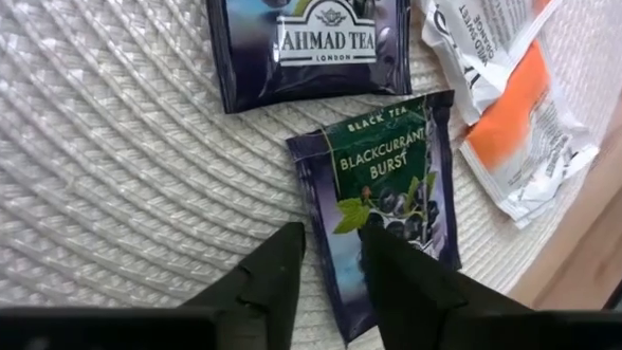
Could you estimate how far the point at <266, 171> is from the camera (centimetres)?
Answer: 9.7 cm
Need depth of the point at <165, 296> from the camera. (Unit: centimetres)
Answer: 9.1 cm
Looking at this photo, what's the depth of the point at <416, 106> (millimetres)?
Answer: 109 mm
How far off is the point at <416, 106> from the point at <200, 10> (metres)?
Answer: 0.068 m
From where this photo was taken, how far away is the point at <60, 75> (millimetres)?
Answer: 70 mm
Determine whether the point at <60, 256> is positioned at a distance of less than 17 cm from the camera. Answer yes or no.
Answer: Yes
